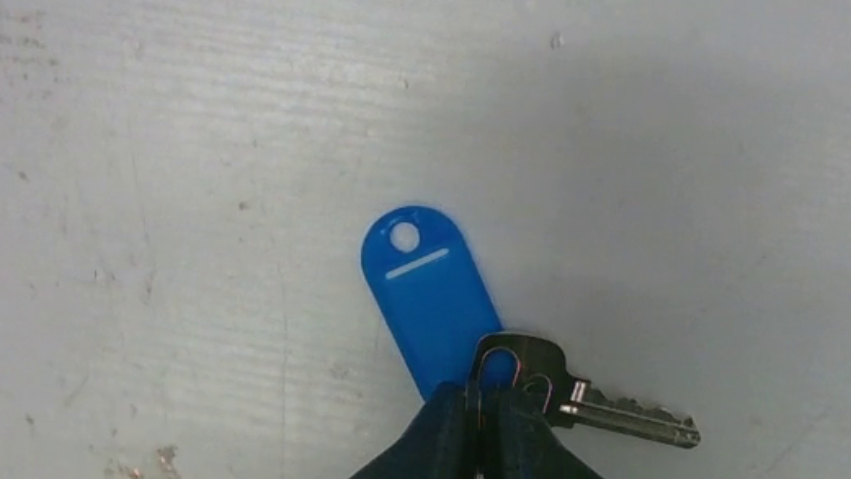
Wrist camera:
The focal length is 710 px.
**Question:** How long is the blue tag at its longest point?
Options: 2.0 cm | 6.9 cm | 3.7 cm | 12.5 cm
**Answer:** 3.7 cm

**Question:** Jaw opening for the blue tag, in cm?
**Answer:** 2.2 cm

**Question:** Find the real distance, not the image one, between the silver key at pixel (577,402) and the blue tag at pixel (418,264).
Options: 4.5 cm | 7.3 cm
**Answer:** 4.5 cm

